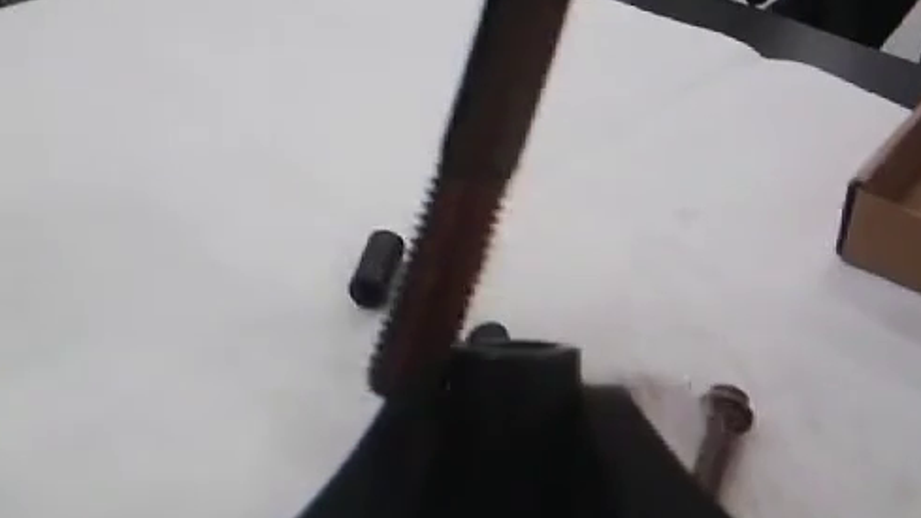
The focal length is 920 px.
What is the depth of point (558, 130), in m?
0.522
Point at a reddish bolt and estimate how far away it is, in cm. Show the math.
Position in the image: (726, 404)
Edge pixels: (720, 485), (729, 386)
Apparent span = √((729 - 720)² + (485 - 386)²) = 99 px
True span ≈ 3.7 cm
Distance = focal length · true span / apparent span = 920 · 3.7 / 99 = 34.4 cm
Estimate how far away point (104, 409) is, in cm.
35.3
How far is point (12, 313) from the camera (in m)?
0.398
